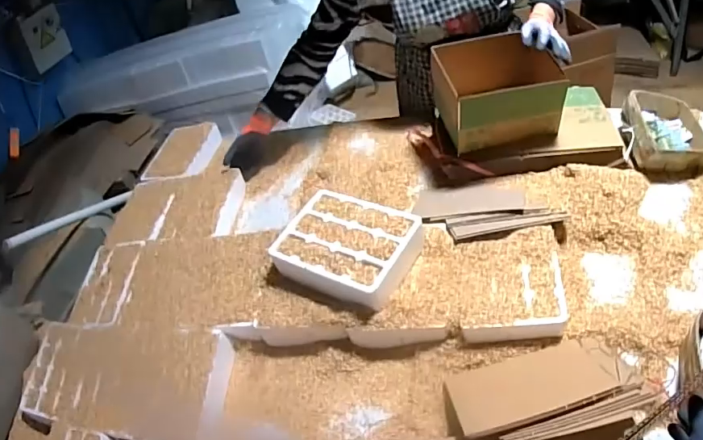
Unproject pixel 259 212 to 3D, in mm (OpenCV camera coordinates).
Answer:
(-233, -21, 1241)

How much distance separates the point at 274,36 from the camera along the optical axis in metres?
2.345

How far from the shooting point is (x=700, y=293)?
77.3 centimetres

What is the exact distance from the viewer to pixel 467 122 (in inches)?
39.93

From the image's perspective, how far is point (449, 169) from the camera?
43.54 inches

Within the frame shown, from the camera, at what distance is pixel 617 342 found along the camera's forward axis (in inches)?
29.50

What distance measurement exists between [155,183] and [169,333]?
0.527m

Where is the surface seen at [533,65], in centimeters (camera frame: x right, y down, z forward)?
(41.4, -37.6, 108.0)

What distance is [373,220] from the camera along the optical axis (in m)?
0.916

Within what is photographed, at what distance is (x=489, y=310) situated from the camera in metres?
0.804

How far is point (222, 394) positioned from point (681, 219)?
102.5cm

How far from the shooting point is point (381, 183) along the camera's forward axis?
3.885 feet

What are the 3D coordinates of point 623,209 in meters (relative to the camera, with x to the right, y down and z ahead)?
(0.566, -0.030, 0.926)

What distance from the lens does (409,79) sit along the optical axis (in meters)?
1.314
